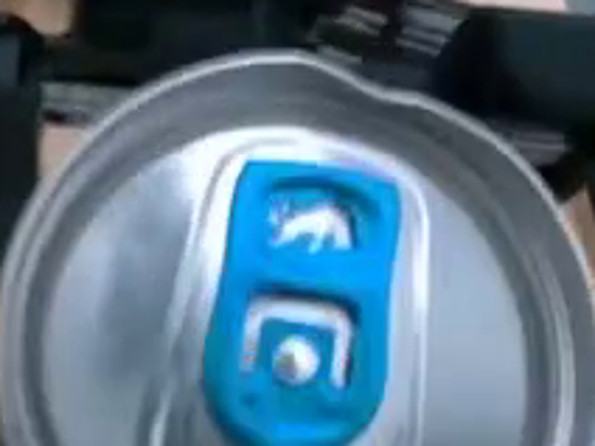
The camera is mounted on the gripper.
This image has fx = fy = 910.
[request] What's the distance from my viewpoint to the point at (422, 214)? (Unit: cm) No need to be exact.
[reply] ~8cm
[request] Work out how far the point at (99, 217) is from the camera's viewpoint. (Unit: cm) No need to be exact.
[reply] ~8cm
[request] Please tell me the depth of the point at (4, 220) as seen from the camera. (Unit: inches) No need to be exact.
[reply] ~7in
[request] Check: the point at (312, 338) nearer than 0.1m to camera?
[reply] yes
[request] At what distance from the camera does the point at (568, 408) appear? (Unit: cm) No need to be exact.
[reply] ~8cm
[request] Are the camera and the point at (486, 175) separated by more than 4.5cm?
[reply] yes
